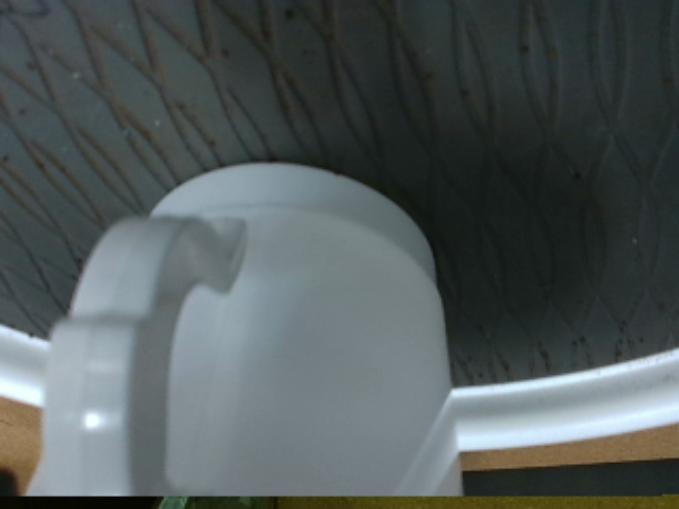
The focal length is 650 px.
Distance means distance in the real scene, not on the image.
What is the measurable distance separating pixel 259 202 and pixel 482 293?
5.7 centimetres

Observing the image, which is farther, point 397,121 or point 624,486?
point 624,486

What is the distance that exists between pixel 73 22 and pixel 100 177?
0.033 metres

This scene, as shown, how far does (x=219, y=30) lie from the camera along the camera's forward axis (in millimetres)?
100

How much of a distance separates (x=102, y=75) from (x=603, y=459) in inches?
25.93

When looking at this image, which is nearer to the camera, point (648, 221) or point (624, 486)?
point (648, 221)

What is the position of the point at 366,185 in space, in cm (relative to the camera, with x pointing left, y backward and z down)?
(-0.3, -12.2, -1.3)

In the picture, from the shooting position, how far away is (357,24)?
0.320 ft

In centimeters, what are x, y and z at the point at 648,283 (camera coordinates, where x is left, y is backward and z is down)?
(-6.3, -13.8, 0.6)

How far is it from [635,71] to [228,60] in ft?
0.208

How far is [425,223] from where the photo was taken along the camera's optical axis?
0.422ft

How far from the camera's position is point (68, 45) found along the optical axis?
0.103 meters

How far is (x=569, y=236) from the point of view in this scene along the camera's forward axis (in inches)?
5.06

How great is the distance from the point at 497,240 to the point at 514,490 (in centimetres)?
61.1

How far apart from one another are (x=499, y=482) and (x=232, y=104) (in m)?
0.650

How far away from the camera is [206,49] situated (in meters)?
0.103

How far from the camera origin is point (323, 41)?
0.329 ft

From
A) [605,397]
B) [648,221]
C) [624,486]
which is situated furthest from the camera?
[624,486]

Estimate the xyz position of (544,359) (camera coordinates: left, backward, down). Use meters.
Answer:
(-0.048, -0.161, 0.026)

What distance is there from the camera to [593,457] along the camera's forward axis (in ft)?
2.119

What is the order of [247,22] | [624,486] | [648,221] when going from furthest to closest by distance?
[624,486] → [648,221] → [247,22]

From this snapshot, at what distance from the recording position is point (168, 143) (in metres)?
0.118

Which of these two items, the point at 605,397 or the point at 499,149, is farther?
the point at 605,397
